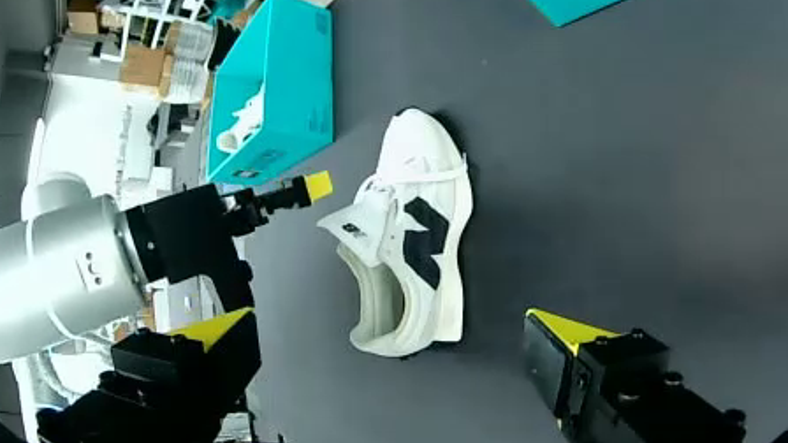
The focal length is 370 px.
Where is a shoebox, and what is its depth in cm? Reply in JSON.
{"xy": [280, 57], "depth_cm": 60.3}
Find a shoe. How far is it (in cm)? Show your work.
Pixel: (405, 222)
Endpoints: (380, 151), (431, 341)
Span in the image = √((431 - 380)² + (341 - 151)²) = 197 px
True span ≈ 22.6 cm
Depth = focal length · true span / span in the image = 370 · 22.6 / 197 = 42.4 cm
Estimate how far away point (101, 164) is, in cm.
337.9
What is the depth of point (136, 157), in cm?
372.6
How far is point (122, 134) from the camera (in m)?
3.400
